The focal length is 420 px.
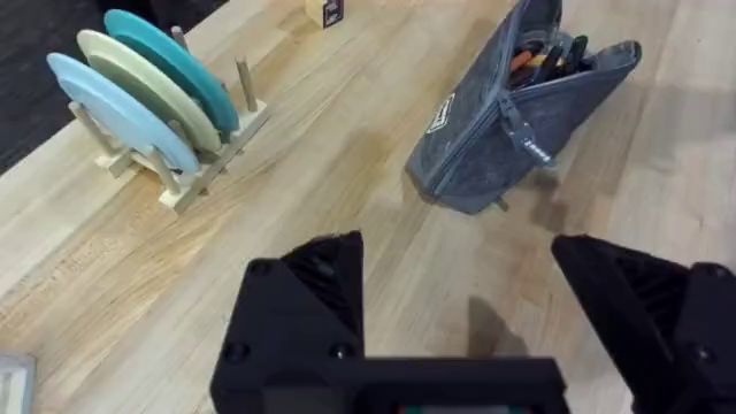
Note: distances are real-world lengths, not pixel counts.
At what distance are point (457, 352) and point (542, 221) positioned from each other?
0.140 metres

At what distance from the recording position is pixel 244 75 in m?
0.340

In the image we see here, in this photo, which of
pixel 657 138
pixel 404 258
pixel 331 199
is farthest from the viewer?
pixel 657 138

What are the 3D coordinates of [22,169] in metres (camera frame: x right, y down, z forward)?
(-0.284, -0.035, 0.347)

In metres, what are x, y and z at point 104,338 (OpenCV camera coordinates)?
(-0.179, 0.088, 0.288)

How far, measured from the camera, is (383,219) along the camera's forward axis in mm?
351

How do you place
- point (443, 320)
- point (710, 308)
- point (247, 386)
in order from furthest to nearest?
1. point (443, 320)
2. point (710, 308)
3. point (247, 386)

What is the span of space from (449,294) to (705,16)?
0.518 metres

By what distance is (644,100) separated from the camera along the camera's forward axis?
443 mm

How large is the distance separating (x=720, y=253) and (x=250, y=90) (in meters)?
0.425

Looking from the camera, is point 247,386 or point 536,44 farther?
point 536,44

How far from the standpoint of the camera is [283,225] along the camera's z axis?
0.340 metres

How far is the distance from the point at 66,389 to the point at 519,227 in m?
0.351

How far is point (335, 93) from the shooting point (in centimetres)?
41.5

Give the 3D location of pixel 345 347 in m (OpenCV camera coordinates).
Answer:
(-0.005, 0.033, 0.100)

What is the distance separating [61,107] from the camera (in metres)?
1.471

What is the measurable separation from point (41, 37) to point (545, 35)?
1.944 metres

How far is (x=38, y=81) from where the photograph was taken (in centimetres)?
152.2

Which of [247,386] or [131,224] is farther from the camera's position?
[131,224]

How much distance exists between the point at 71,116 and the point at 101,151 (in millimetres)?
1378

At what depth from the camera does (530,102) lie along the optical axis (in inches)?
12.35

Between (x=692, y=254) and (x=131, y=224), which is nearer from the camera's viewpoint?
(x=131, y=224)

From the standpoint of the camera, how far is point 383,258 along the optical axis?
0.333m
